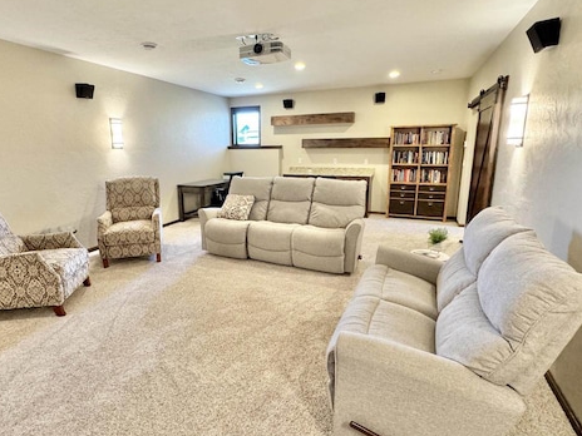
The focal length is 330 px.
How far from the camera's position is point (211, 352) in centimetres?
220

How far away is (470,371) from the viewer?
1299 millimetres

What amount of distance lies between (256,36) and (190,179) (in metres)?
3.57

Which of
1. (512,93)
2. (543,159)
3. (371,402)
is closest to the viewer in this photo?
(371,402)

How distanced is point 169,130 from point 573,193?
17.4ft

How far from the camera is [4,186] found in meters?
3.16

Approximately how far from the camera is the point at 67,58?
3.67m

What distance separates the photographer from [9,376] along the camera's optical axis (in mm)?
1885

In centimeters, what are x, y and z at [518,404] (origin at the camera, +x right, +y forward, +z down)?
(81, 125, 67)

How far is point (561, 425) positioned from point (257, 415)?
1542 mm

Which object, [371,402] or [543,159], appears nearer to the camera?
[371,402]

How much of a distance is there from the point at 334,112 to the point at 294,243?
3.93 m

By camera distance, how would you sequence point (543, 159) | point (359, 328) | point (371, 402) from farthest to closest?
point (543, 159)
point (359, 328)
point (371, 402)

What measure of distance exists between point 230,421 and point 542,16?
11.7ft

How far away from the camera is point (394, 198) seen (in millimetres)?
6362

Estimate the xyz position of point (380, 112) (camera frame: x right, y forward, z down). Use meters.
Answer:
(1.69, 6.39, -2.05)

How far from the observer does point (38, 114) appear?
135 inches

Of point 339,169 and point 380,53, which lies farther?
point 339,169

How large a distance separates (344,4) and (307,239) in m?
2.20

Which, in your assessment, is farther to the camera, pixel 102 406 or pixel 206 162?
pixel 206 162

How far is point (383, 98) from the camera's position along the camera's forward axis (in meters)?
6.24

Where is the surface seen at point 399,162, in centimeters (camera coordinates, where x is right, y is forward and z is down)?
(200, 629, -106)

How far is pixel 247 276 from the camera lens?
3.49 meters
